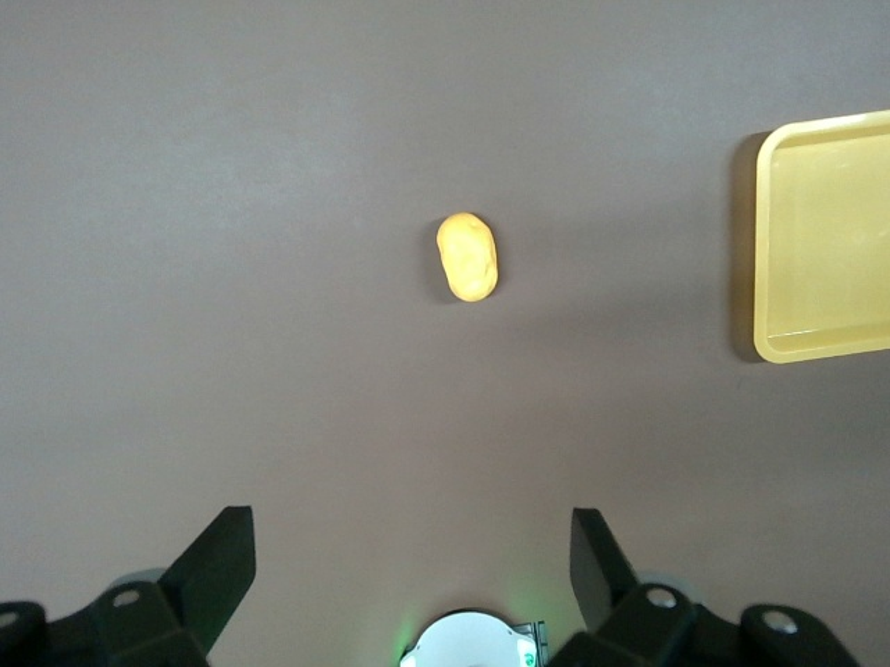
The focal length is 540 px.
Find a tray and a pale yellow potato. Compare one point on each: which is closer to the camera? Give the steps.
Tray: pixel (823, 170), depth ~ 58.4 cm
Pale yellow potato: pixel (465, 239), depth ~ 53.0 cm
Comparison: 53.0 < 58.4
Closer: pale yellow potato
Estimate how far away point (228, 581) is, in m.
0.13
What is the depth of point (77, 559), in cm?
65.7
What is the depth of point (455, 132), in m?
0.56
